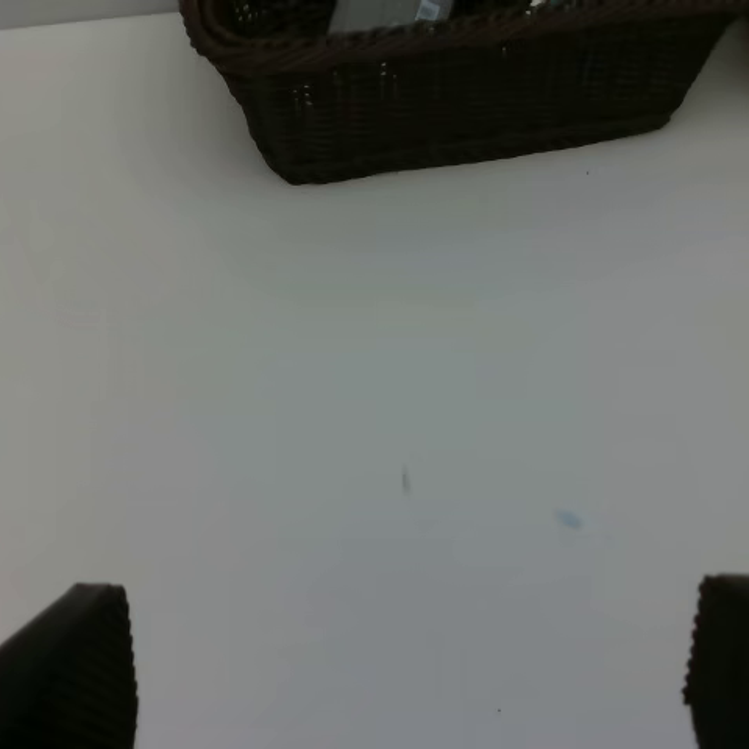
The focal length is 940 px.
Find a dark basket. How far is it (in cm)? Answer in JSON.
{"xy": [470, 92], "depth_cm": 51.4}
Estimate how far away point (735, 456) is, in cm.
44.8
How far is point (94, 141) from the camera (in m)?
0.596
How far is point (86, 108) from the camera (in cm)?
61.7
